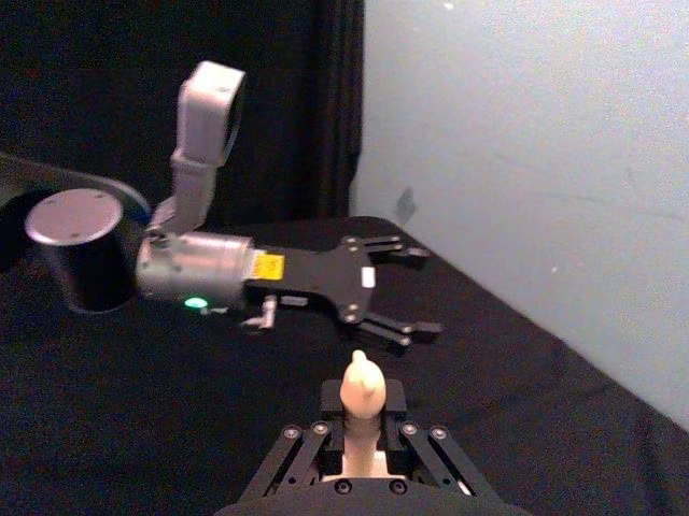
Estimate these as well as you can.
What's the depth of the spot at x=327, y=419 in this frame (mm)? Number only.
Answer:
143
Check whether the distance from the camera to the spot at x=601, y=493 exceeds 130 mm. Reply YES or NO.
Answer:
YES
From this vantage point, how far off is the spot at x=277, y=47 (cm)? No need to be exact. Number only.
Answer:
83
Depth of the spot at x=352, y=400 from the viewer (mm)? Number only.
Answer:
142
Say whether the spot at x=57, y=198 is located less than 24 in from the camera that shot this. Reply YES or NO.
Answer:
YES
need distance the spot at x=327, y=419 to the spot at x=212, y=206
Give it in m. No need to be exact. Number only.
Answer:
0.83
